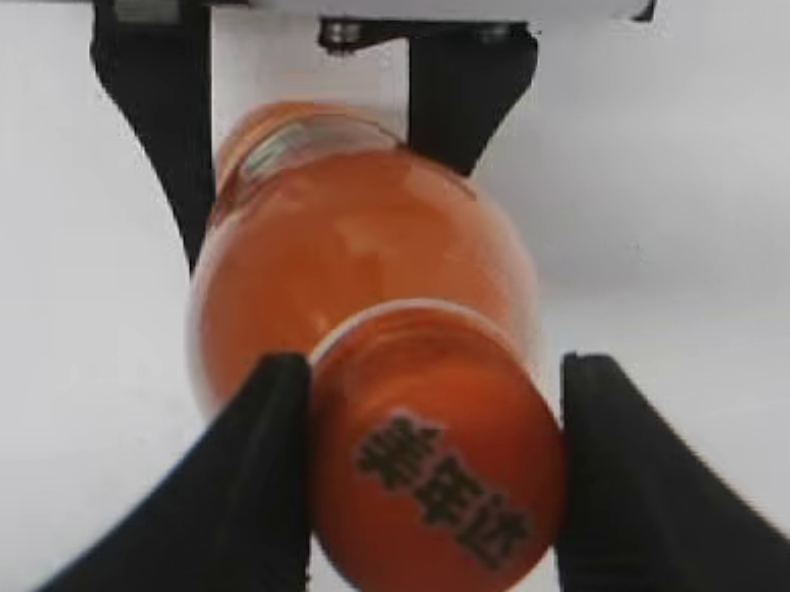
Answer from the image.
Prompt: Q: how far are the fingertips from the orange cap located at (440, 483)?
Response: 1.7 cm

